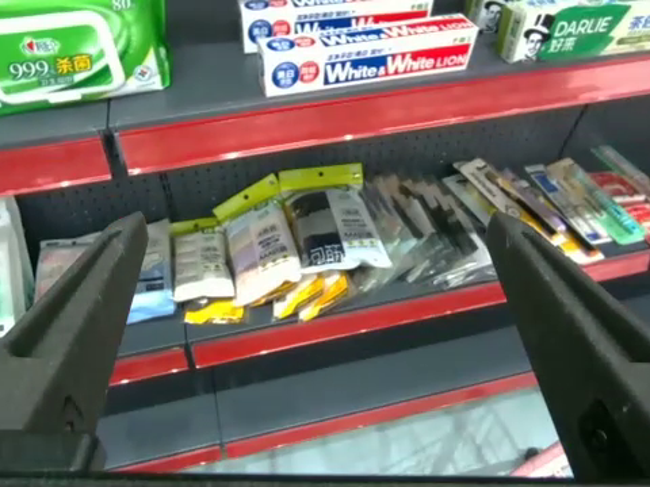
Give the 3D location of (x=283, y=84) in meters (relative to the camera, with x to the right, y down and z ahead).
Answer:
(-0.039, -0.147, 0.410)

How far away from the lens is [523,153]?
39.97 inches

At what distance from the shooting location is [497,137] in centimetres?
96.1

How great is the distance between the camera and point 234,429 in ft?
3.193

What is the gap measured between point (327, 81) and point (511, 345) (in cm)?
90.4

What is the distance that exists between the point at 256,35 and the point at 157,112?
0.147 m

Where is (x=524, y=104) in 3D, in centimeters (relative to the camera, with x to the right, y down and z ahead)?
(20.5, -14.4, 48.7)

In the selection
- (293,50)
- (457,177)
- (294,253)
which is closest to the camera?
(293,50)

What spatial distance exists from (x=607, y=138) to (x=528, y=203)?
34.6 cm

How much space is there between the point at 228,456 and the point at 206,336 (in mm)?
432

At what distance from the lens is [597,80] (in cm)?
50.4

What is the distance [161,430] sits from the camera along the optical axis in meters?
0.961

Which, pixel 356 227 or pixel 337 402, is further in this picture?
pixel 337 402

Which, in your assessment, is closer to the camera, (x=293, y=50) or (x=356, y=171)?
(x=293, y=50)

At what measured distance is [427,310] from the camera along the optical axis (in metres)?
0.756

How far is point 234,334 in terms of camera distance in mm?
703

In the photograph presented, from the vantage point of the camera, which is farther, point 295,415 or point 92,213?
point 295,415

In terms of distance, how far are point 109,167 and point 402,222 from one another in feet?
1.770

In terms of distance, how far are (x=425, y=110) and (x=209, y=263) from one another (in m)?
0.452

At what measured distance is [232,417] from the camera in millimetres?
989

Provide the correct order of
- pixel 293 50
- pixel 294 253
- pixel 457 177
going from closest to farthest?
1. pixel 293 50
2. pixel 294 253
3. pixel 457 177

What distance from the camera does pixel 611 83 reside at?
0.511 m

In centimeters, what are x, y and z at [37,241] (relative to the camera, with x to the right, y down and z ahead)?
(-52.6, -0.4, 76.5)
